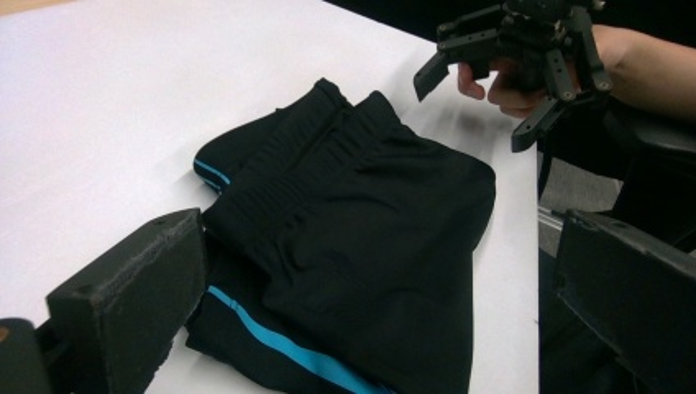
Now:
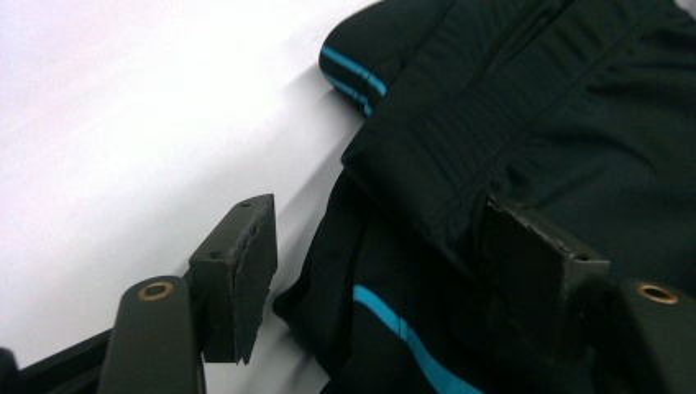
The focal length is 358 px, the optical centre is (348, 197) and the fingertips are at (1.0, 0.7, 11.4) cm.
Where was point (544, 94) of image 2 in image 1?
[327, 175]
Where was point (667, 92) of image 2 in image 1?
[401, 168]
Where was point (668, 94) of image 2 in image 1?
[402, 169]
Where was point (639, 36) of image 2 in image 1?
[380, 141]
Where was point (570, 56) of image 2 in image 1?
[343, 154]
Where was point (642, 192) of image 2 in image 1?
[388, 223]
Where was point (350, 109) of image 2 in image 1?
[216, 193]
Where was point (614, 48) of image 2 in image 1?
[368, 148]
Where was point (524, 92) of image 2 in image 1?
[313, 176]
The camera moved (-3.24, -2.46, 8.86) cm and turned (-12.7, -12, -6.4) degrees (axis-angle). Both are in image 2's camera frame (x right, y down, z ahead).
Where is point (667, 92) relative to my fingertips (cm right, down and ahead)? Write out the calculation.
Same point in image 1: (401, 168)
Lens distortion: small
With the camera's turn undone = (401, 168) rotated by (12.7, 12, 6.4) degrees = (494, 92)
Parallax in x = 494 - 667 = -173 px
Pixels from centre = 494 - 348 = 146 px
Depth = (focal length * move right - pixels from centre * move ahead) / parallax = (358 * (-3.24) - 146 * 8.86) / (-173) = (-1159.92 - 1293.56) / (-173) = -2453.48 / (-173) = 14.2 cm
Right of the camera ~ 12.8 cm
Down from the camera ~ -4.2 cm
From the fingertips = (right, down, depth) - fingertips = (12.8, -4.2, 14.2) - (1.0, 0.7, 11.4) = (11.8, -4.9, 2.8) cm
Between the fingers? no
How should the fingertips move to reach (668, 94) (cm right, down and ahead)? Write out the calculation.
Same point in image 1: (402, 169)
Lens distortion: small
With the camera's turn undone = (402, 169) rotated by (12.7, 12, 6.4) degrees = (495, 94)
Parallax in x = 495 - 668 = -173 px
Pixels from centre = 495 - 348 = 147 px
Depth = (focal length * move right - pixels from centre * move ahead) / parallax = (358 * (-3.24) - 147 * 8.86) / (-173) = (-1159.92 - 1302.42) / (-173) = -2462.34 / (-173) = 14.2 cm
Right of the camera ~ 12.9 cm
Down from the camera ~ -4.1 cm
From the fingertips = (right, down, depth) - fingertips = (12.9, -4.1, 14.2) - (1.0, 0.7, 11.4) = (11.9, -4.8, 2.8) cm
Between the fingers? no
